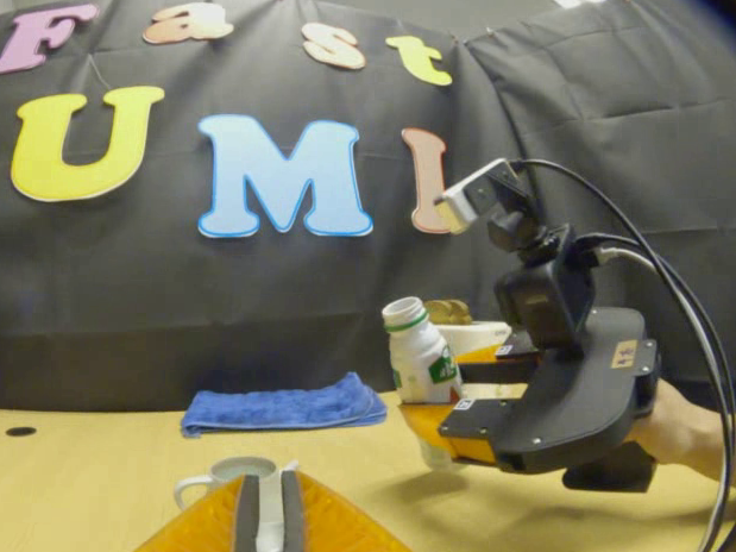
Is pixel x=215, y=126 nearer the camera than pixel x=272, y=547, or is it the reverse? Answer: Pixel x=272, y=547
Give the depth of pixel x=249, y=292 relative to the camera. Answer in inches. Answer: 28.6 inches
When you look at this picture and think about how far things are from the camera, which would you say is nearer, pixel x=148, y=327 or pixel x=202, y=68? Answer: Pixel x=148, y=327
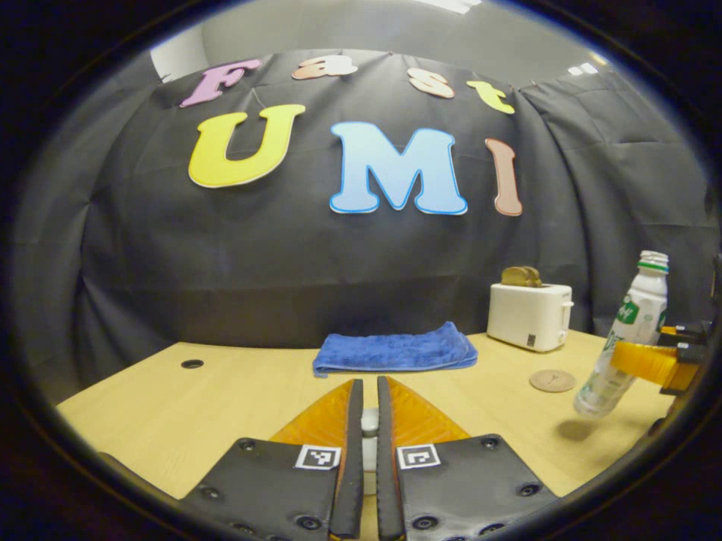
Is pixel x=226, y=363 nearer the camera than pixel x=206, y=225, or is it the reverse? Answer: Pixel x=226, y=363
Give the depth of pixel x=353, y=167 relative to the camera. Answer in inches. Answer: 23.1 inches
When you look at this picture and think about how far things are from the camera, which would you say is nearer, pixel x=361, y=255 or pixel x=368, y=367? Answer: Pixel x=368, y=367
